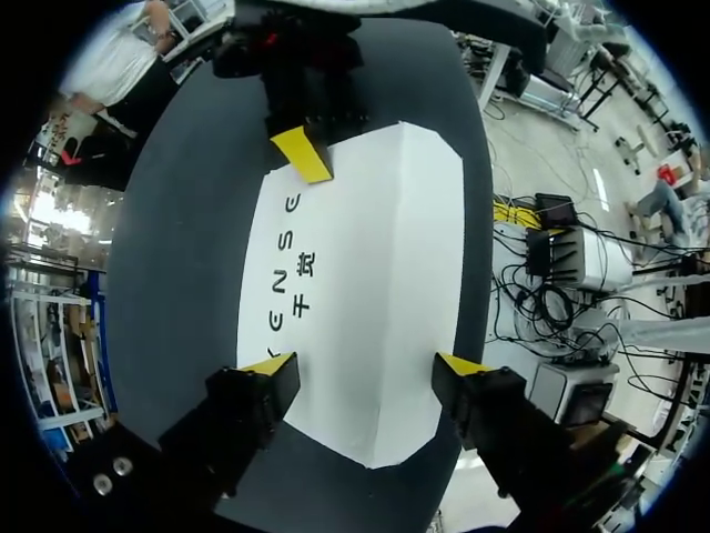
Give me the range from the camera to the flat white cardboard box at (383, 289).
~105 mm.
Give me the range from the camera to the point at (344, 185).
~132 mm.
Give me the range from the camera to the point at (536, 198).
~895 mm.
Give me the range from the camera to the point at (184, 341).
~230 mm.
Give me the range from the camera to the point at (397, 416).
~104 mm.
